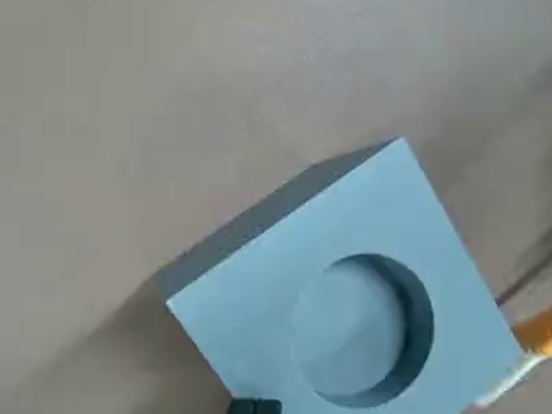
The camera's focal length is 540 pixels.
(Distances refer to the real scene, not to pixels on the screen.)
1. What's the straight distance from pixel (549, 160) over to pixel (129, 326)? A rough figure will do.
23 centimeters.
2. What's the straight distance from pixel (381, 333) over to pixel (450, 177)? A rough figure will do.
11 centimeters.
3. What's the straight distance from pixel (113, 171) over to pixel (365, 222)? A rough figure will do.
11 centimeters.
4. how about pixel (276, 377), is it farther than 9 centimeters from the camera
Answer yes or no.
Yes.
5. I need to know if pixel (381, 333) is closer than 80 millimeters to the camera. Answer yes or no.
No.
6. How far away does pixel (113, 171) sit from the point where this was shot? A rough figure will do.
23 centimeters.
